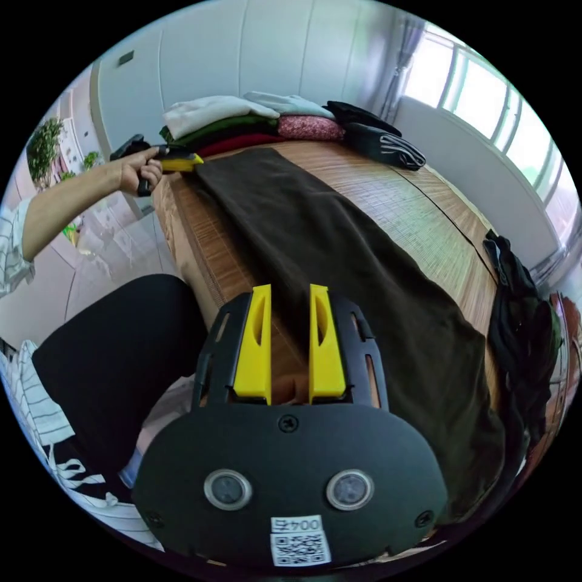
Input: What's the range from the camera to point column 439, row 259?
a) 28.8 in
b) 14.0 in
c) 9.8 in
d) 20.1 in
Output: b)
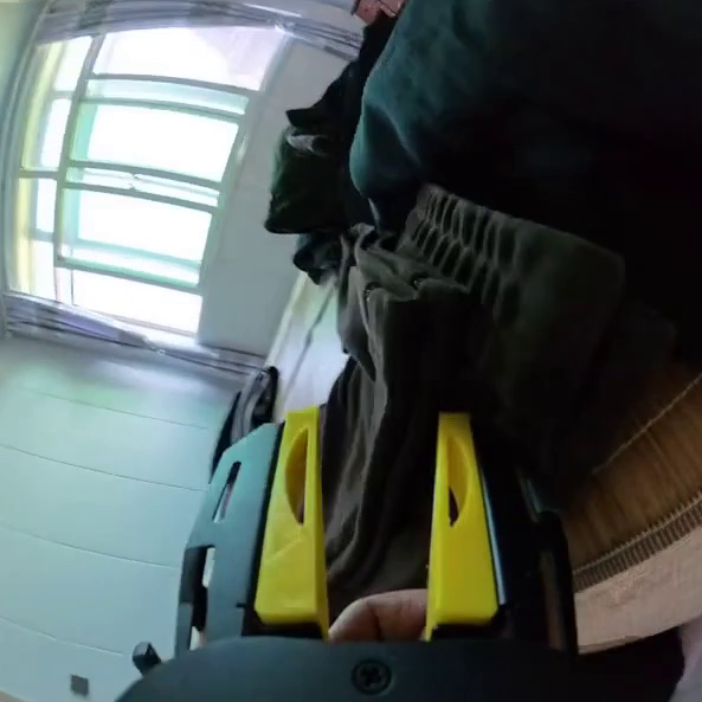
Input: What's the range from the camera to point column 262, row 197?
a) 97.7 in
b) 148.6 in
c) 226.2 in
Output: a)
